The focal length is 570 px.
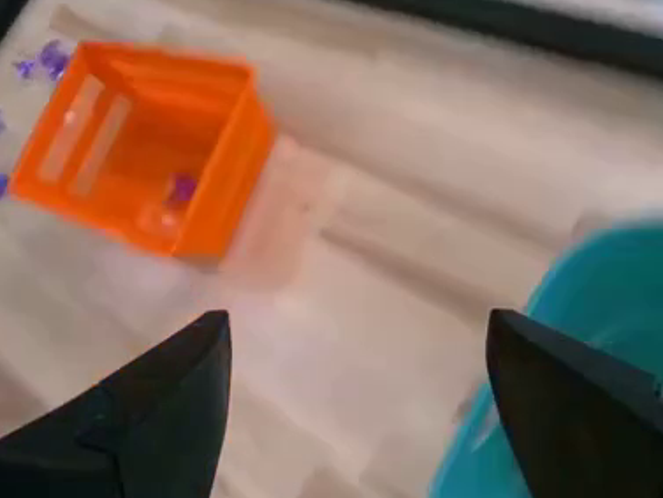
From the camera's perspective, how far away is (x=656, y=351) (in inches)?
8.84

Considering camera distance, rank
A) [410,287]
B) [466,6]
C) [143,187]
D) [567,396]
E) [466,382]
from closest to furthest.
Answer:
[567,396] → [466,382] → [410,287] → [466,6] → [143,187]

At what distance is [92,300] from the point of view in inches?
14.64

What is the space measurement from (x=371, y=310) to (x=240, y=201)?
4.08 inches

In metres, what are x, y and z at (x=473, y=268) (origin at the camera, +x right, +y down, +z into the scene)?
(0.069, 0.009, 0.281)

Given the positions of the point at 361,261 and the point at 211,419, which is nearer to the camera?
the point at 211,419

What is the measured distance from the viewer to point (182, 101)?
0.372 m

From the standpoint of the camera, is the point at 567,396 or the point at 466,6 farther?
the point at 466,6

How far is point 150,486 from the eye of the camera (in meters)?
0.066

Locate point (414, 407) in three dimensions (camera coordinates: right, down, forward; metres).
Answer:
(0.039, 0.075, 0.273)

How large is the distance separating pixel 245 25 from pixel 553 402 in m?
0.368

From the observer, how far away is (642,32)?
0.271 m

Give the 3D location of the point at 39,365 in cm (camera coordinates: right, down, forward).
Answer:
(-19.5, 7.7, 37.3)

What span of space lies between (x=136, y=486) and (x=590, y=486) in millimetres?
57

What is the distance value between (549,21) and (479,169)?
84mm

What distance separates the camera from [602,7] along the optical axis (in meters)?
0.284

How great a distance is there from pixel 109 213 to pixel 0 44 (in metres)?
0.257

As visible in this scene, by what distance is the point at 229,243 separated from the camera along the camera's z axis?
1.120 feet

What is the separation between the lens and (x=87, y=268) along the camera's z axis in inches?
15.05

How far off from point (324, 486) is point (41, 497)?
25.3 centimetres

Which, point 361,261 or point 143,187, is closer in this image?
point 361,261

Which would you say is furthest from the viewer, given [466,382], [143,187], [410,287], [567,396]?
[143,187]

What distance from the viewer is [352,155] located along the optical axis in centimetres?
32.7
